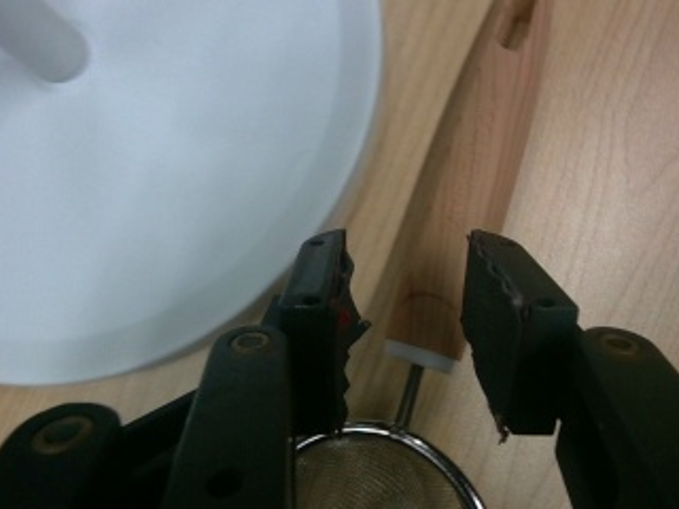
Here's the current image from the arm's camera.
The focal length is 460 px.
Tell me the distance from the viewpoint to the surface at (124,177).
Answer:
Depth: 0.149 meters.
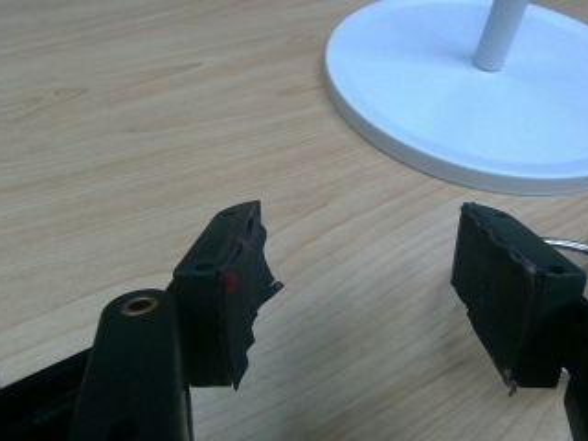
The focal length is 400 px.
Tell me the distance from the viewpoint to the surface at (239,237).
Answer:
Depth: 0.086 meters.
